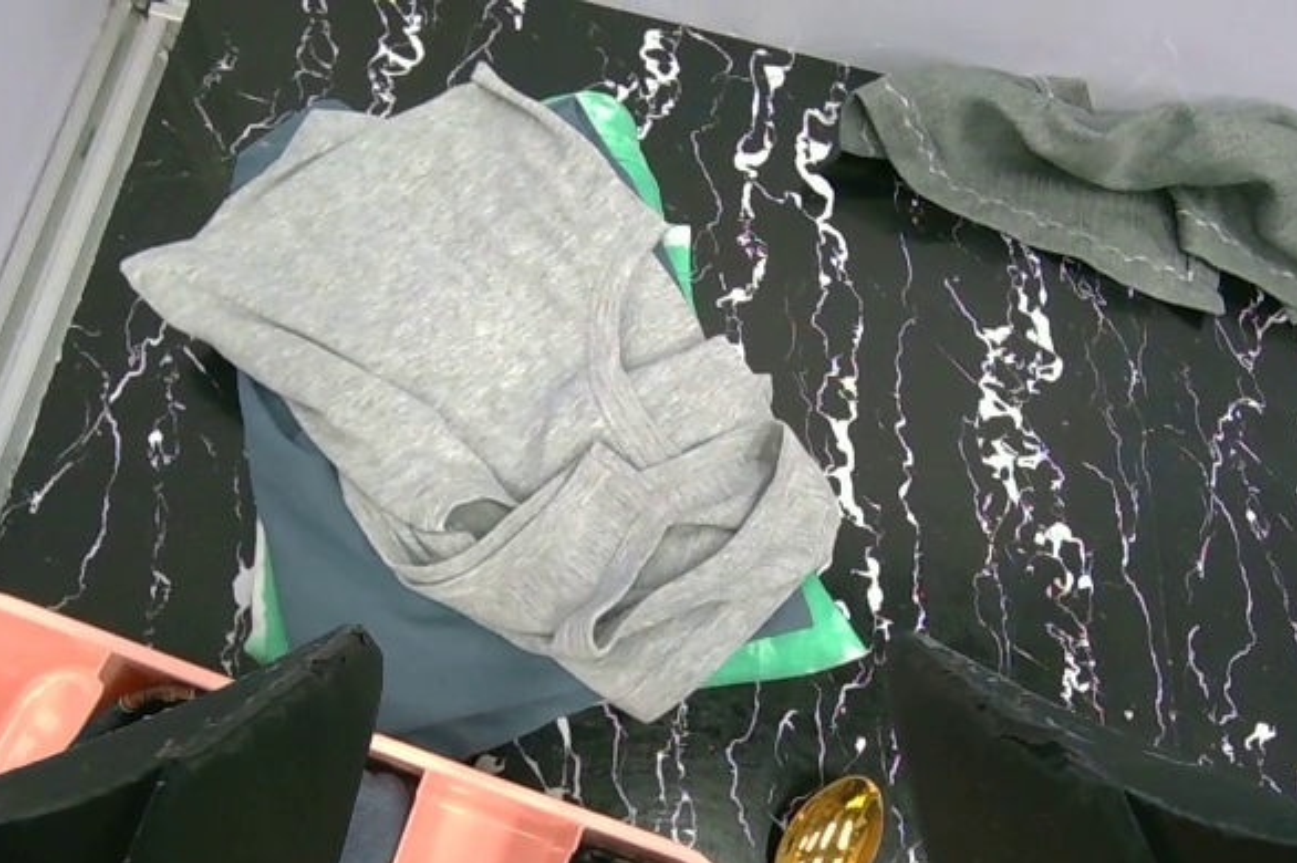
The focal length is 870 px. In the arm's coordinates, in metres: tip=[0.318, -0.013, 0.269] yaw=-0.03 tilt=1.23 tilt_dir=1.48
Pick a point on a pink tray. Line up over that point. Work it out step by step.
Pink tray: pixel (485, 850)
Going straight down, the gripper lands at: (534, 780)
Offset right in the picture ~ -0.020 m
Offset up in the picture ~ -0.031 m
Picture right, in the arm's axes = (cos(yaw), sin(yaw)) = (cos(-0.03), sin(-0.03)) = (1.000, -0.030)
Picture up, in the arm's axes = (-sin(yaw), cos(yaw)) = (0.030, 1.000)
Move = offset right * picture right + offset up * picture up = -0.020 * (1.000, -0.030) + (-0.031) * (0.030, 1.000) = (-0.021, -0.030) m
Goal = tip + move = (0.318, -0.013) + (-0.021, -0.030) = (0.297, -0.043) m
Distance to move = sqrt((-0.021)**2 + (-0.030)**2) = 0.037 m
Lined up before the move (within 0.02 m)? 0.037 >= 0.02, so no
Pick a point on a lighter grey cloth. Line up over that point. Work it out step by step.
Lighter grey cloth: pixel (569, 465)
Going straight down, the gripper lands at: (534, 780)
Offset right in the picture ~ 0.004 m
Offset up in the picture ~ 0.128 m
Picture right, in the arm's axes = (cos(yaw), sin(yaw)) = (cos(-0.03), sin(-0.03)) = (1.000, -0.030)
Picture up, in the arm's axes = (-sin(yaw), cos(yaw)) = (0.030, 1.000)
Move = offset right * picture right + offset up * picture up = 0.004 * (1.000, -0.030) + 0.128 * (0.030, 1.000) = (0.008, 0.128) m
Goal = tip + move = (0.318, -0.013) + (0.008, 0.128) = (0.326, 0.115) m
Distance to move = sqrt(0.008**2 + 0.128**2) = 0.128 m
Lined up before the move (within 0.02 m)? 0.128 >= 0.02, so no
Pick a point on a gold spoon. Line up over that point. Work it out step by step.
Gold spoon: pixel (831, 841)
Going straight down, the gripper lands at: (534, 780)
Offset right in the picture ~ 0.128 m
Offset up in the picture ~ -0.025 m
Picture right, in the arm's axes = (cos(yaw), sin(yaw)) = (cos(-0.03), sin(-0.03)) = (1.000, -0.030)
Picture up, in the arm's axes = (-sin(yaw), cos(yaw)) = (0.030, 1.000)
Move = offset right * picture right + offset up * picture up = 0.128 * (1.000, -0.030) + (-0.025) * (0.030, 1.000) = (0.127, -0.029) m
Goal = tip + move = (0.318, -0.013) + (0.127, -0.029) = (0.445, -0.042) m
Distance to move = sqrt(0.127**2 + (-0.029)**2) = 0.130 m
Lined up before the move (within 0.02 m)? 0.130 >= 0.02, so no
